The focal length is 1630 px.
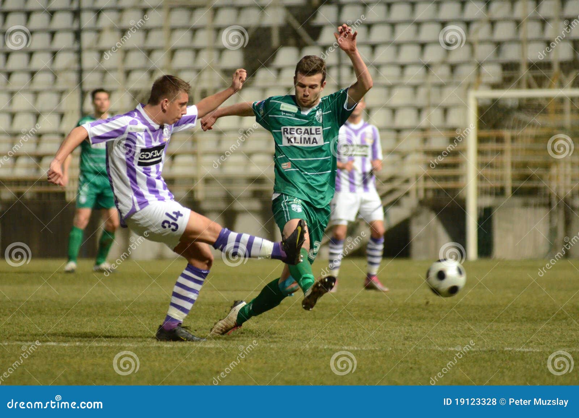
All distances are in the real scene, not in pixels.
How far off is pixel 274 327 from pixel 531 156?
56.7ft

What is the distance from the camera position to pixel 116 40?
32.8m

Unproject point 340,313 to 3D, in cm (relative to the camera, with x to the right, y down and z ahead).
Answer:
(37, 77, 1189)

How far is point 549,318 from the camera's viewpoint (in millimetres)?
11406

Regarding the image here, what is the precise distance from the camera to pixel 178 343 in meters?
8.86

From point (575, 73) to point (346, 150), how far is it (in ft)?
42.1

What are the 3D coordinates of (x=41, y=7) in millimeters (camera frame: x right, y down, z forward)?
(-5158, -4185, 33781)

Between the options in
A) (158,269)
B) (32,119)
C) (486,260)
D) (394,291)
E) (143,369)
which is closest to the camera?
(143,369)

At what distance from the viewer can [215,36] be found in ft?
110

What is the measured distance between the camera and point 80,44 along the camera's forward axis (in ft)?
101

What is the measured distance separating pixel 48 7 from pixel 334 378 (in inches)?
1086

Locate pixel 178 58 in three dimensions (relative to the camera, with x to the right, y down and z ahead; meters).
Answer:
(-2.24, -3.06, 33.00)

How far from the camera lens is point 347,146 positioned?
1698 centimetres

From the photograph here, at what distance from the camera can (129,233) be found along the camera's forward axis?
26.2 m

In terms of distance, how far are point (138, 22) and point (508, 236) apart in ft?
34.2

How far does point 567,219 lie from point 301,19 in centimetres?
893

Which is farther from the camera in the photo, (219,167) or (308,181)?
(219,167)

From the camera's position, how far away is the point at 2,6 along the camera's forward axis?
3391 cm

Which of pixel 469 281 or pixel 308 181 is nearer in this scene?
pixel 308 181

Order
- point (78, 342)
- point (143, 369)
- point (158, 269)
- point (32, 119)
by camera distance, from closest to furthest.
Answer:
point (143, 369), point (78, 342), point (158, 269), point (32, 119)

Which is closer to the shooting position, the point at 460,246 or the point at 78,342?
the point at 78,342

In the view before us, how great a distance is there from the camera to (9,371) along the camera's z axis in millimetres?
7258

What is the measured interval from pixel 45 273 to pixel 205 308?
278 inches
